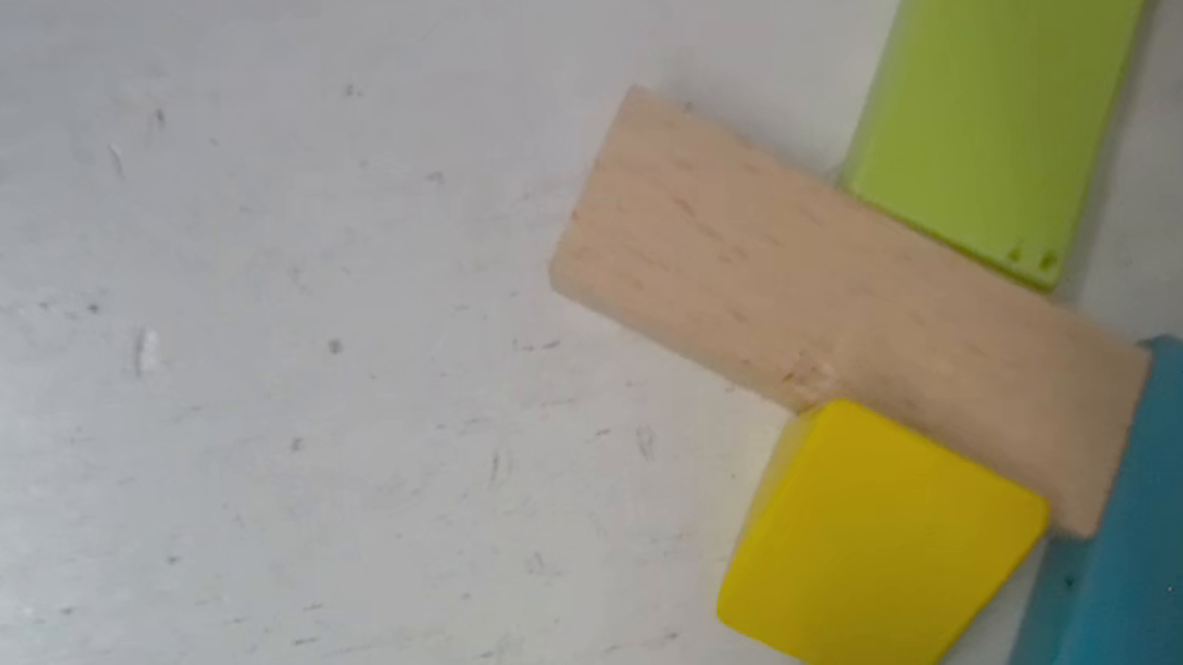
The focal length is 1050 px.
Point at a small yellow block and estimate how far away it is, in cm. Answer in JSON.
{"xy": [880, 544], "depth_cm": 12.1}
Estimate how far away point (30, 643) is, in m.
0.124
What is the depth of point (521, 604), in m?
0.134
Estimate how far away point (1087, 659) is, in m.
0.123
